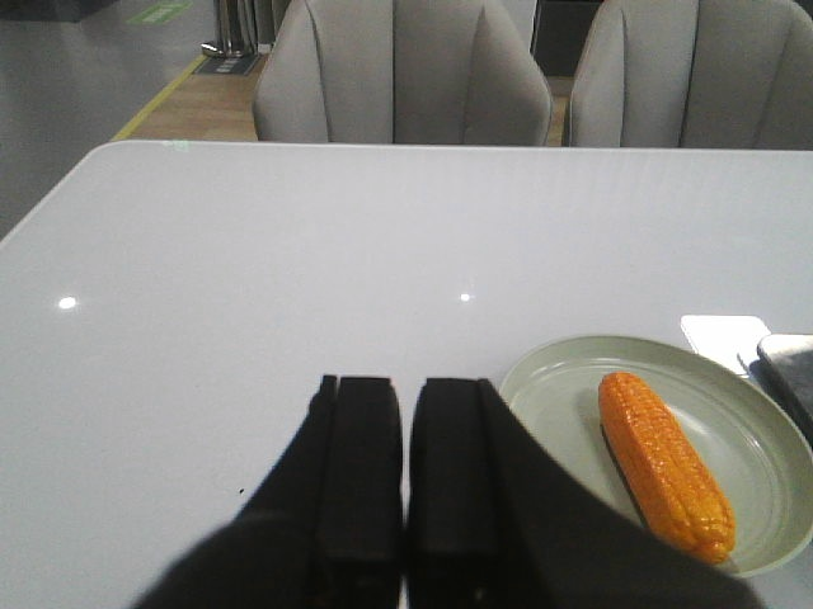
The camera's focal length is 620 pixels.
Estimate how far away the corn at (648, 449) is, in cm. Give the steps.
Real span ≈ 12.9 cm
Opposite edges: (604, 378), (718, 562)
Span in the image = √((718 - 604)² + (562 - 378)²) = 216 px
Distance = focal length × real span / span in the image = 620 × 12.9 / 216 = 37.0 cm
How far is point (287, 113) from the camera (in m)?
0.990
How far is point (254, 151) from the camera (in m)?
0.820
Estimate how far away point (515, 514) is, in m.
0.072
